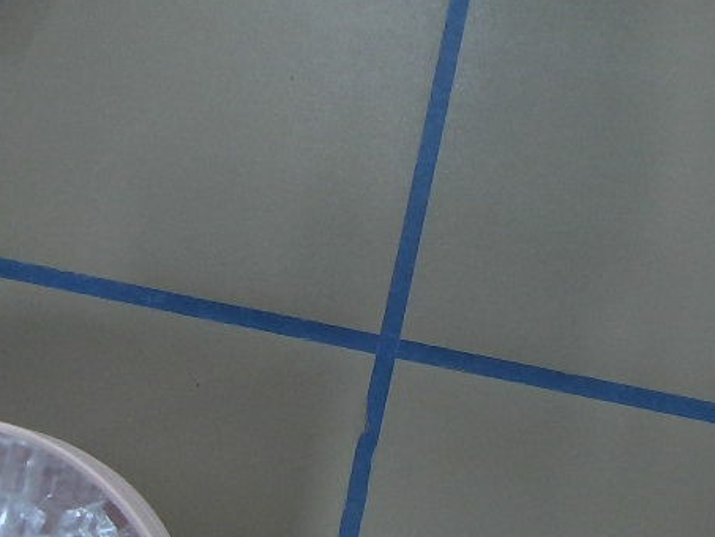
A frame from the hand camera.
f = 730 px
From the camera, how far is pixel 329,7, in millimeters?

391

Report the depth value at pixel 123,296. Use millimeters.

374

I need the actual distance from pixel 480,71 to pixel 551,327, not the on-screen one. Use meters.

0.137

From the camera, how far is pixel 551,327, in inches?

14.3

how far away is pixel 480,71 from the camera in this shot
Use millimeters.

383

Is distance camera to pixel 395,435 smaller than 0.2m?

Nope

